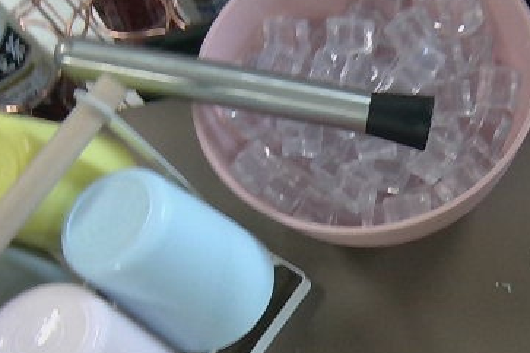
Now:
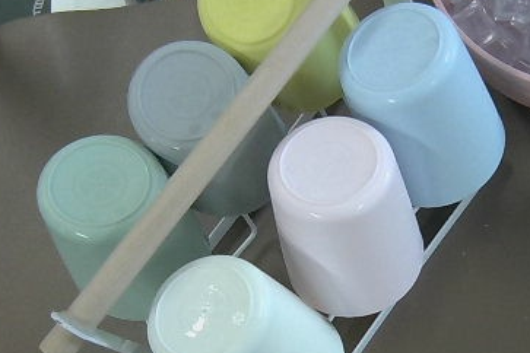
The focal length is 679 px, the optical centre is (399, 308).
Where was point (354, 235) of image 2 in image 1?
out of view
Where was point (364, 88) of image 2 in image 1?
[81, 258]
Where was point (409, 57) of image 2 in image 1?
[125, 224]
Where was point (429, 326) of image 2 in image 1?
out of view
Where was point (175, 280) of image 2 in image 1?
out of view
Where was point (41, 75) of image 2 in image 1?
out of view
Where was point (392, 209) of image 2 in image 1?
out of view
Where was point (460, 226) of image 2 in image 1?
out of view
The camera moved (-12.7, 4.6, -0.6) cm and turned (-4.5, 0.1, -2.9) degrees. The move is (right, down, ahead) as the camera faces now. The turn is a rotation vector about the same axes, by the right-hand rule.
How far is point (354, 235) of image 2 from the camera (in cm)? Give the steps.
In image 1: out of view, so can't triangulate
Depth by eye ≈ 31.0 cm
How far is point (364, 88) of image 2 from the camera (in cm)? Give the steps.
In image 1: (81, 258)
Lens distortion: small
With the camera's turn undone = (81, 258) rotated by (4.5, -0.1, 2.9) degrees = (81, 188)
Shift in x = 81 - 364 = -283 px
Pixels from centre = 81 - 399 = -318 px
Depth = (focal length * move right - pixels from centre * move ahead) / shift = (679 * (-12.7) - (-318) * (-0.6)) / (-283) = (-8623.3 - 190.8) / (-283) = -8814.1 / (-283) = 31.1 cm
